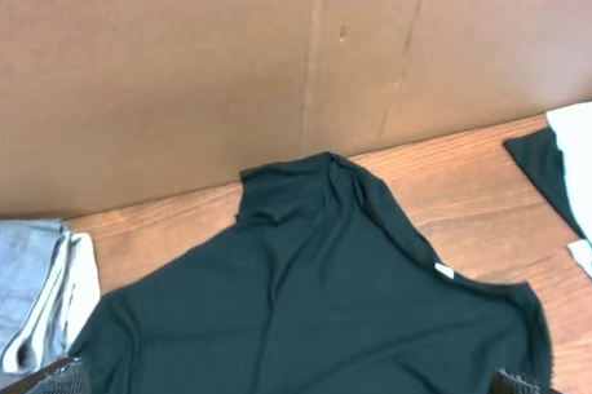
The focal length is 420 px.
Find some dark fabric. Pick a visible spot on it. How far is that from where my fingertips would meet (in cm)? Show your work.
Where the fingertips would meet: pixel (285, 382), depth ≈ 9.5 cm
Dark fabric: pixel (295, 350), depth ≈ 56.0 cm
Forward = object depth − fingertip depth = 56.0 − 9.5 = 46.5 cm
Right of the fingertips ≈ 0.8 cm
Down from the fingertips ≈ 12.2 cm
Total distance = √(forward² + right² + down²) = √(46.5² + 0.8² + 12.2²) = 48.1 cm
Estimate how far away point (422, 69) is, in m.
0.58
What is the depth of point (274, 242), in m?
0.62
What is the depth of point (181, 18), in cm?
40.5
